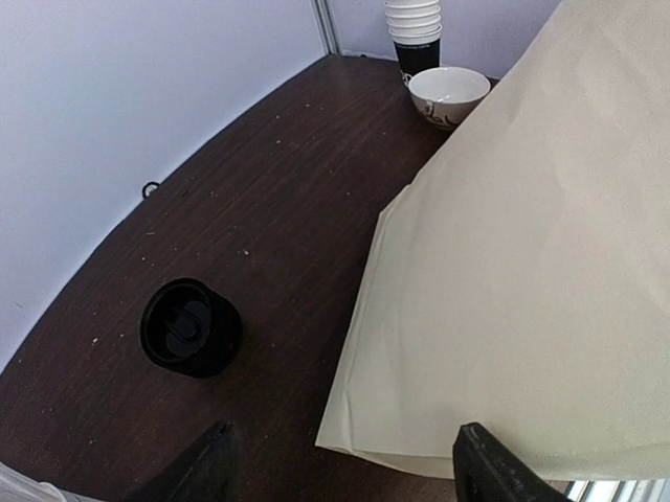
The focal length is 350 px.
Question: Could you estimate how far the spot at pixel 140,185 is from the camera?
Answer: 22.3 inches.

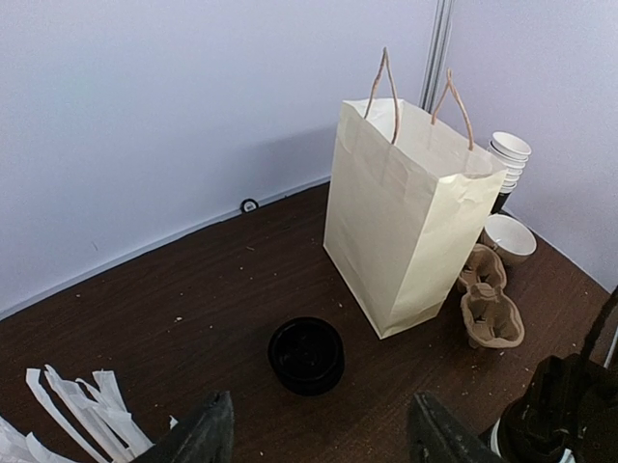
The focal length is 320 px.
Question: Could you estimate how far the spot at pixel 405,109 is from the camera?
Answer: 17.7 inches.

